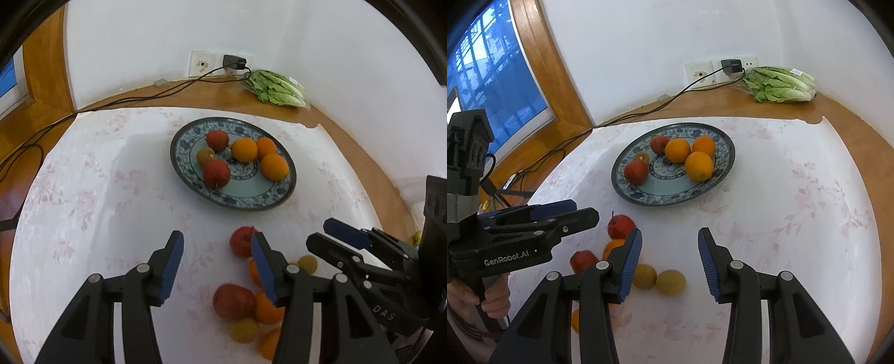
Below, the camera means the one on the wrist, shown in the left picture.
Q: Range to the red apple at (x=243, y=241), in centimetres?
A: 14.6 centimetres
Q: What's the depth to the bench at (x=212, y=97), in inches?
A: 14.8 inches
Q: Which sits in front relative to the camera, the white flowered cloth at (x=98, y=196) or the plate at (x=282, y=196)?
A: the white flowered cloth
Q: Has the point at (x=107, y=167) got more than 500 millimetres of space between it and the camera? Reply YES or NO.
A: NO
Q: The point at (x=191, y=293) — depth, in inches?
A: 5.2 inches
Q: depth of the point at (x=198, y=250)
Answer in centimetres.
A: 15.8 centimetres
